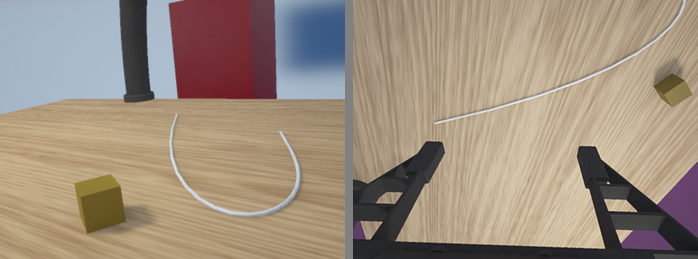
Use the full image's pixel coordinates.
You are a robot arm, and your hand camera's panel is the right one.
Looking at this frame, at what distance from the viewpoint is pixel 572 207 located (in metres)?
0.55

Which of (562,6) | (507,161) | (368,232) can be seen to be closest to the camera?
(562,6)

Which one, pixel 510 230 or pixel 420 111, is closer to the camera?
pixel 420 111

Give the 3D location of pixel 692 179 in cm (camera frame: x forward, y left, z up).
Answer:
(167.5, -133.9, -40.3)

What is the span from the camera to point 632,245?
2223 millimetres

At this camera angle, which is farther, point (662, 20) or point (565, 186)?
point (565, 186)

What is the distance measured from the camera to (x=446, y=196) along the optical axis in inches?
20.11

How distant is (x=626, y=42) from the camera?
321 mm

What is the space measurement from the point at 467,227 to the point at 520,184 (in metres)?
0.23

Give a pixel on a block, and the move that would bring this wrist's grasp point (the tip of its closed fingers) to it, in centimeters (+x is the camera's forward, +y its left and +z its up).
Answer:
(672,90), offset (19.8, -24.3, 7.5)

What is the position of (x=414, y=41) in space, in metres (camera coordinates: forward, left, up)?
(0.313, 0.165, 0.133)

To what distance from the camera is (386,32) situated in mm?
306

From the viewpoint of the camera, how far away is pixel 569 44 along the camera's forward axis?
321 millimetres

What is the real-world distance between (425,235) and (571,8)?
66.7 cm

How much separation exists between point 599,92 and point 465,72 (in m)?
0.23

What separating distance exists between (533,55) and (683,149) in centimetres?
37.7

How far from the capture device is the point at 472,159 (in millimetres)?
447

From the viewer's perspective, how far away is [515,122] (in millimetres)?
398
